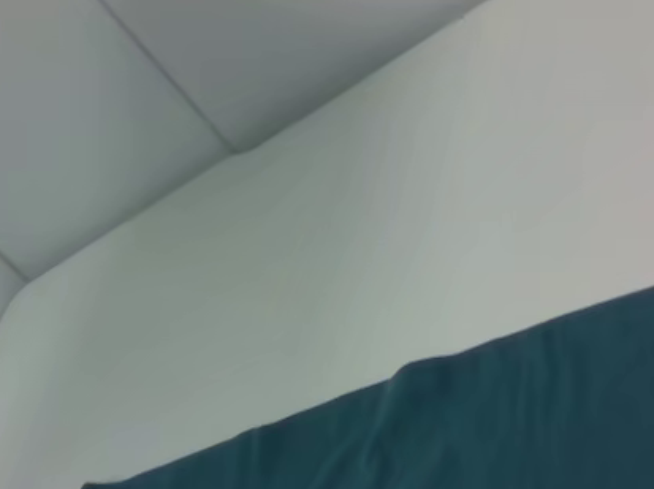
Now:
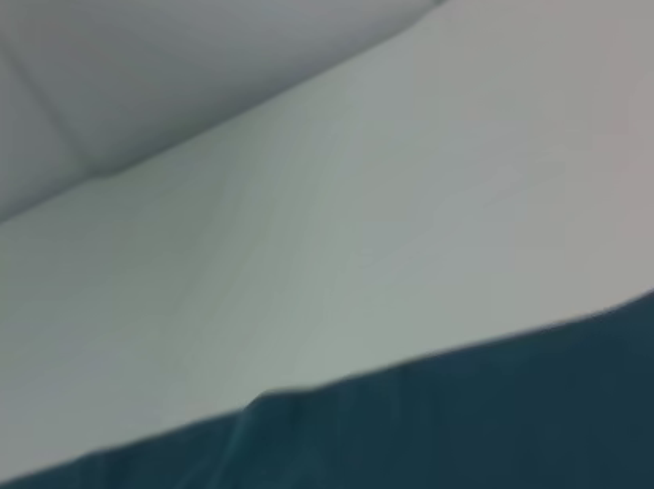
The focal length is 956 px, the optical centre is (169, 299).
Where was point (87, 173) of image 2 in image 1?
[220, 154]
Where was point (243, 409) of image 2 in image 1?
[389, 378]
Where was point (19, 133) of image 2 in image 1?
[151, 123]
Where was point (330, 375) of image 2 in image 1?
[472, 341]
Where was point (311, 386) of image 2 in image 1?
[454, 354]
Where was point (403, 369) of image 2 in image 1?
[546, 330]
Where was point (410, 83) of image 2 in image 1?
[539, 28]
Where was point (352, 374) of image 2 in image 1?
[495, 338]
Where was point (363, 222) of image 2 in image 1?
[497, 181]
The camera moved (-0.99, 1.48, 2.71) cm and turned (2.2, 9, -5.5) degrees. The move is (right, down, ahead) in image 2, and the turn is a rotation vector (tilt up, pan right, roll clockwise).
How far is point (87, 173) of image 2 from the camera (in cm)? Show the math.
Match in image 1: (220, 154)
Lens distortion: small
With the camera's turn undone = (220, 154) rotated by (-2.2, -9, 5.5) degrees = (82, 189)
Shift in y = 189 - 173 = 16 px
Pixels from centre = 189 - 299 = -110 px
Depth = (focal length · move down - pixels from centre · move ahead) / shift = (956 · 1.48 - (-110) · 2.71) / 16 = (1414.88 - (-298.1)) / 16 = 1712.98 / 16 = 107.1 cm
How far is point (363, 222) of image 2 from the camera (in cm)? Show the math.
Match in image 1: (497, 181)
Lens distortion: small
With the camera's turn undone = (497, 181) rotated by (-2.2, -9, 5.5) degrees = (343, 246)
Shift in y = 246 - 222 = 24 px
Pixels from centre = 246 - 299 = -53 px
Depth = (focal length · move down - pixels from centre · move ahead) / shift = (956 · 1.48 - (-53) · 2.71) / 24 = (1414.88 - (-143.63)) / 24 = 1558.51 / 24 = 64.9 cm
